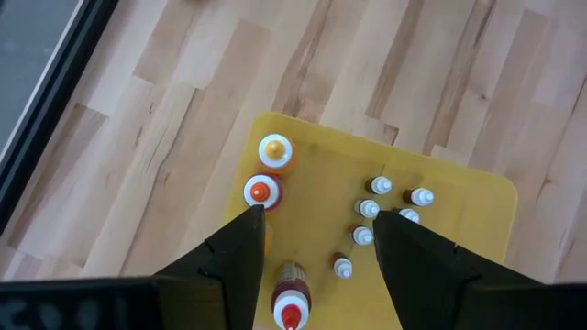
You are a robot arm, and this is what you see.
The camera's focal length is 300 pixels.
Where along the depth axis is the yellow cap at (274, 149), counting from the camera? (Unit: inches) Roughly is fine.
That's 9 inches.
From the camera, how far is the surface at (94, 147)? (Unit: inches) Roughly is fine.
Approximately 13 inches.
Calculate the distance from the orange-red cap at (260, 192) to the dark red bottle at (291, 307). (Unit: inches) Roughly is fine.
Roughly 4 inches in a straight line.
